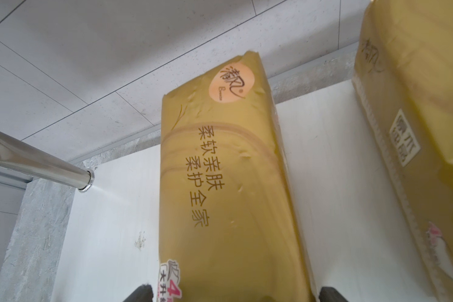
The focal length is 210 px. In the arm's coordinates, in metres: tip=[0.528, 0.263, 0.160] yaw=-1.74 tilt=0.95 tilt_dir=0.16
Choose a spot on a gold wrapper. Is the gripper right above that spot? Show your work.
Gold wrapper: pixel (234, 275)
Going straight down, the gripper lands at: (235, 295)
Gap right in the picture ≈ 0.000 m
Gap up in the picture ≈ 0.008 m
Picture right, in the arm's axes = (cos(yaw), sin(yaw)) = (cos(-1.74), sin(-1.74)) = (-0.168, -0.986)
Picture up, in the arm's axes = (-sin(yaw), cos(yaw)) = (0.986, -0.168)
Move = gap right × picture right + gap up × picture up = 0.000 × (-0.168, -0.986) + 0.008 × (0.986, -0.168) = (0.008, -0.001) m
Goal = tip + move = (0.528, 0.263) + (0.008, -0.001) = (0.536, 0.262) m
Length of the move = √(0.008² + (-0.001)²) = 0.008 m
Lined up (within 0.02 m)? 0.008 < 0.02, so yes
